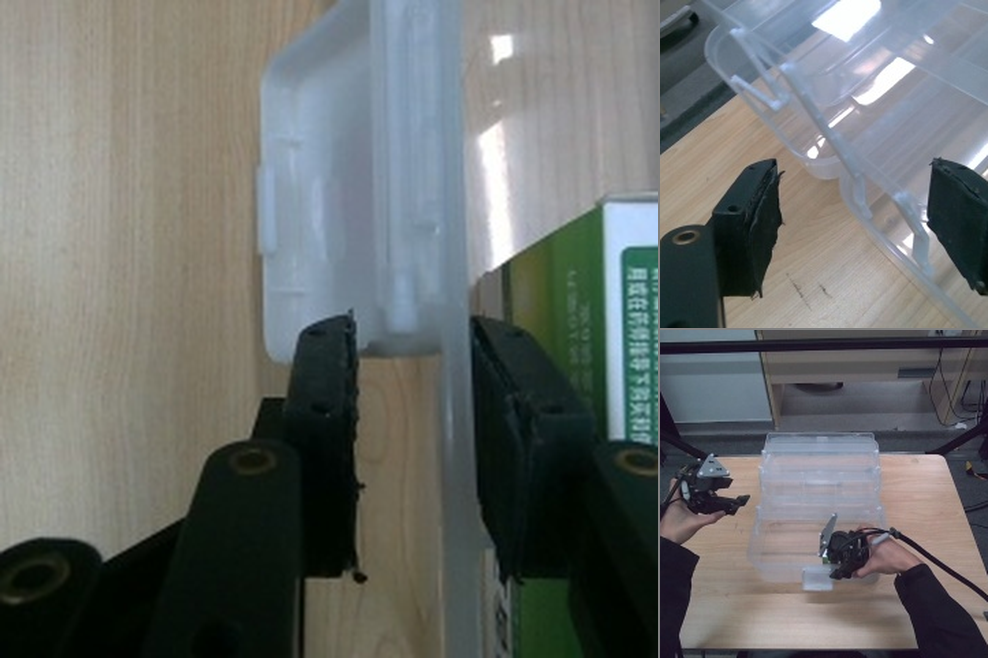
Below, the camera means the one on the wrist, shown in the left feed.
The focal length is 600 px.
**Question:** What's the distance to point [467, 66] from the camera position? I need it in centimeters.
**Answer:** Roughly 18.7 cm.

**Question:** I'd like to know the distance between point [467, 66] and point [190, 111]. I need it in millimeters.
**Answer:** It comes to 89 mm.

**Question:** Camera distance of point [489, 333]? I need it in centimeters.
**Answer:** It's about 9.0 cm away.

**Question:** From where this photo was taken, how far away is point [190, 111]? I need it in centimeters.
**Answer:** Depth: 19.1 cm.

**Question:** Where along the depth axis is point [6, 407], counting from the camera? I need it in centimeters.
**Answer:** I'd say 18.9 cm.

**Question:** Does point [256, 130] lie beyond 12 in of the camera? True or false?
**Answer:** False

